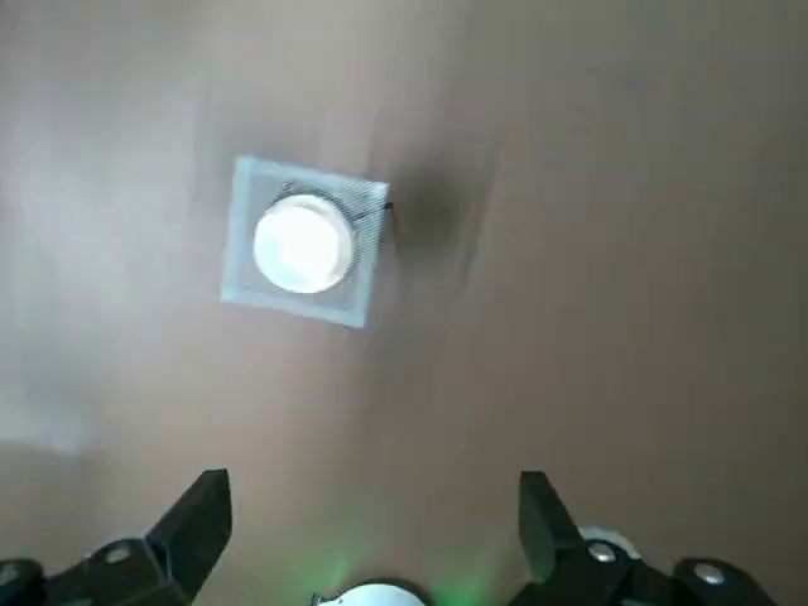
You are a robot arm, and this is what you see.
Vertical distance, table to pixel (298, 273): 149 mm
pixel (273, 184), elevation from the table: 127 mm
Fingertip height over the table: 405 mm
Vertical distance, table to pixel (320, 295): 127 mm
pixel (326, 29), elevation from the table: 0 mm
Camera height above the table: 541 mm
